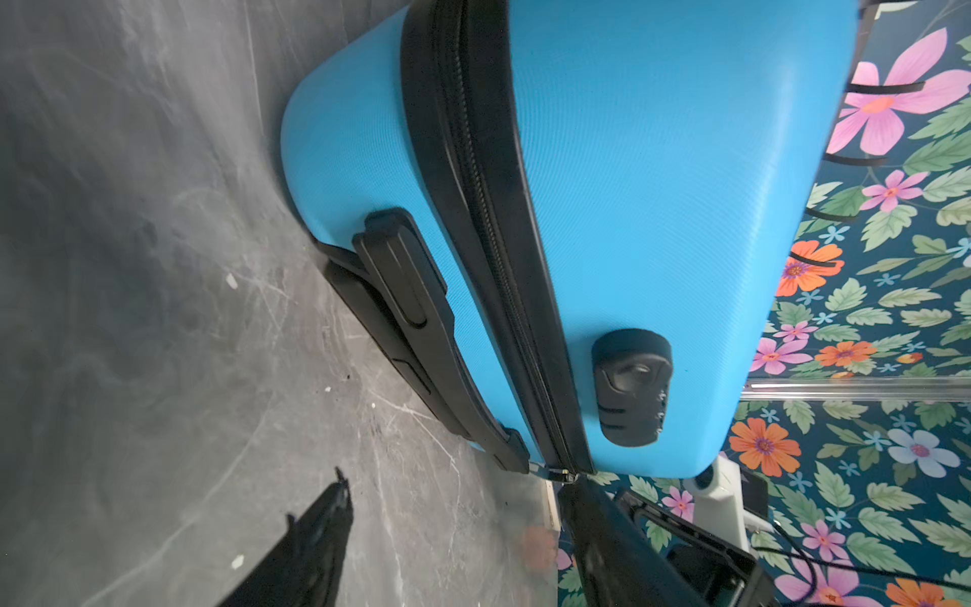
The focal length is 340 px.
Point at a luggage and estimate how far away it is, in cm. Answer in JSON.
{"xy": [551, 167], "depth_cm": 10.6}
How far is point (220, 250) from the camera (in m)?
0.140
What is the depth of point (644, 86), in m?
0.090
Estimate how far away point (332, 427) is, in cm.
18.6
